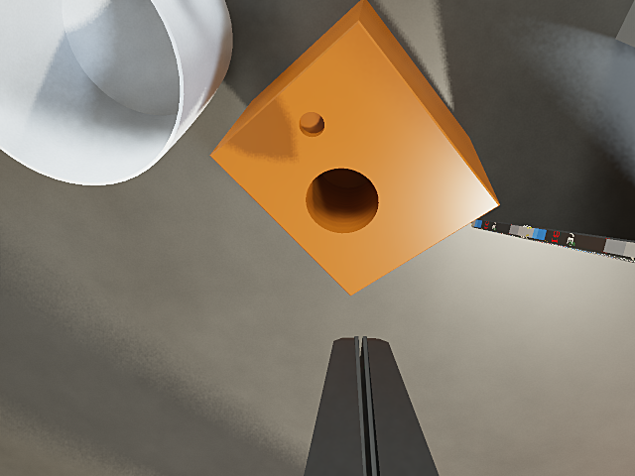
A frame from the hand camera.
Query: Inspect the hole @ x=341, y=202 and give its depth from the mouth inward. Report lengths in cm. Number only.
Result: 3
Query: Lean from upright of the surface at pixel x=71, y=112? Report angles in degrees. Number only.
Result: 3
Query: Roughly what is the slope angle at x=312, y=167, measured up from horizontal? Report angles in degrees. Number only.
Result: 0
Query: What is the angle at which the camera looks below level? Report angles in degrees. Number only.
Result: 58
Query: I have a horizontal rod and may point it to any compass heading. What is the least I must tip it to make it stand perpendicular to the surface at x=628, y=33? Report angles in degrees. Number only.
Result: 0
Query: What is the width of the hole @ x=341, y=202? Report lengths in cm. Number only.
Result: 2
